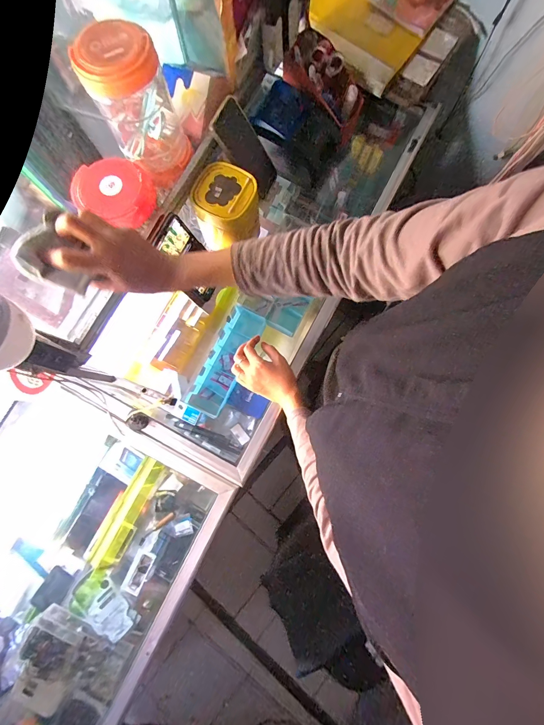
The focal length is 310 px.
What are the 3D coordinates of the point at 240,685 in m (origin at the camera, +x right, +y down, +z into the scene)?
(-0.135, 1.369, 1.313)

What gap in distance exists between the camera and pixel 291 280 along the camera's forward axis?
0.398 m

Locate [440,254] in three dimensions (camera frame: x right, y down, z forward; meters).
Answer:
(0.138, -0.088, 0.254)

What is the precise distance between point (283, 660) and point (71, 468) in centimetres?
120.0

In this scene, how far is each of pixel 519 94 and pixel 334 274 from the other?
0.806m

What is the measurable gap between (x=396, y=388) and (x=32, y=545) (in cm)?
112.7

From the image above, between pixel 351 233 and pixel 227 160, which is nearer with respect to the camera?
pixel 351 233

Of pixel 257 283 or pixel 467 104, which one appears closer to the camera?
pixel 257 283

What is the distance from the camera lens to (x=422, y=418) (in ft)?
0.670

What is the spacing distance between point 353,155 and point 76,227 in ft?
2.273

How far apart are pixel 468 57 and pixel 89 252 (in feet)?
3.081

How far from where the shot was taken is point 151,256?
412 millimetres

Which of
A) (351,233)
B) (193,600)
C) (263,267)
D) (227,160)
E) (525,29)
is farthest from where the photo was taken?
(193,600)

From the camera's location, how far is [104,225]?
378 millimetres

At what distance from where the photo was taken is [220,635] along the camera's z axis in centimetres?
136.5

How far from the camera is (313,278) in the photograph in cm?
39.0

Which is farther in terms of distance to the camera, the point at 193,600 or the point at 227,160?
the point at 193,600

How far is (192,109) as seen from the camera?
0.540 meters

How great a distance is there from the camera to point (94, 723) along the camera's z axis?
63.5 cm

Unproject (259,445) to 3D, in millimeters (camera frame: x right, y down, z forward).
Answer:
(-25, 169, 628)

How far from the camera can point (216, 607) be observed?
1.298m

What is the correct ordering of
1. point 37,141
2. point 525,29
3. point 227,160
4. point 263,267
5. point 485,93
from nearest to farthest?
point 263,267
point 227,160
point 525,29
point 485,93
point 37,141

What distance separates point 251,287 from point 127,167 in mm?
296
